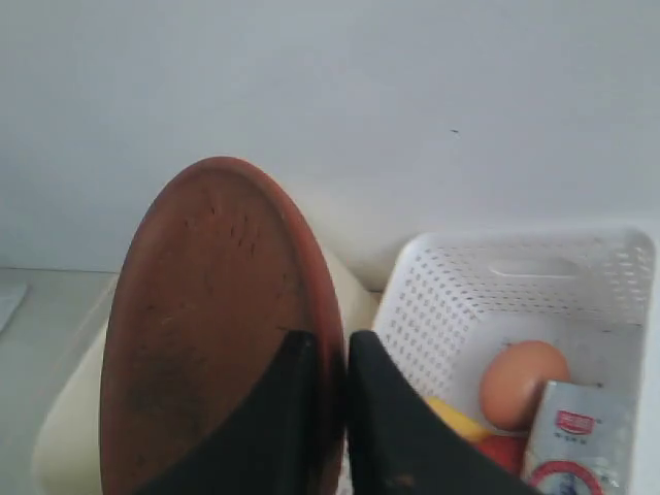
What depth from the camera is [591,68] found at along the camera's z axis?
19.5 cm

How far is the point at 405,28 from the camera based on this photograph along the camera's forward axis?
0.212m

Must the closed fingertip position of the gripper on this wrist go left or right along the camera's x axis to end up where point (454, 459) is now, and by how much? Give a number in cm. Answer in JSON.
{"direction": "right", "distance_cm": 1.8}

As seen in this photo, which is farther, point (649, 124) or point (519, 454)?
point (519, 454)

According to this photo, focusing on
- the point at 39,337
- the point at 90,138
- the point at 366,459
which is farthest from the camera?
the point at 39,337

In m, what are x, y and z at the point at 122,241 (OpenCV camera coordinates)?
(-0.263, 0.017, 0.654)

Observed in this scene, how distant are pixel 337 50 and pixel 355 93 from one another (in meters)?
0.026

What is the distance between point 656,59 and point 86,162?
455 millimetres

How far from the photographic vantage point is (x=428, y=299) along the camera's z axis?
1.119 ft

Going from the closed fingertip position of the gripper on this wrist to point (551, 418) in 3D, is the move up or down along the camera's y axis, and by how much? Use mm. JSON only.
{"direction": "down", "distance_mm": 64}

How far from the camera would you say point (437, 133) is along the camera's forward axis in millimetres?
258

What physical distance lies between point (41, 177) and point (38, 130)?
0.125 metres

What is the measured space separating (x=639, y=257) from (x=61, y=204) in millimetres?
608

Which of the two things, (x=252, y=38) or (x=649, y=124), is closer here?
(x=649, y=124)

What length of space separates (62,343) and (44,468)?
0.494 metres

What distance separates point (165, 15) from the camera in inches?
10.39

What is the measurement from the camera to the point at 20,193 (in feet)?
2.139

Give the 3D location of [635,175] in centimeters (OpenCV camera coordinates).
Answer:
(13.9, -2.4, 23.1)

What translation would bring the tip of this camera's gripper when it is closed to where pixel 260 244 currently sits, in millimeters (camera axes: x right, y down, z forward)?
(-18, -27, 23)

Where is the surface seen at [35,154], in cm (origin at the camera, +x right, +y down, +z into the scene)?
(-29.3, -7.4, 51.5)

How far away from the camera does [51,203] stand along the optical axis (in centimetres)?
64.0

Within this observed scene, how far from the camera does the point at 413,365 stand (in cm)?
32.3

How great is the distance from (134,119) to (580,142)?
29.4 centimetres

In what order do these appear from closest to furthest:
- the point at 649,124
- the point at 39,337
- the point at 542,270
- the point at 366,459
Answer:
the point at 366,459 < the point at 649,124 < the point at 542,270 < the point at 39,337

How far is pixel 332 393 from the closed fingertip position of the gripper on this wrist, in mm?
24

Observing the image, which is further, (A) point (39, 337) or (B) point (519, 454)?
(A) point (39, 337)

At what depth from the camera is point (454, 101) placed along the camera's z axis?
236 millimetres
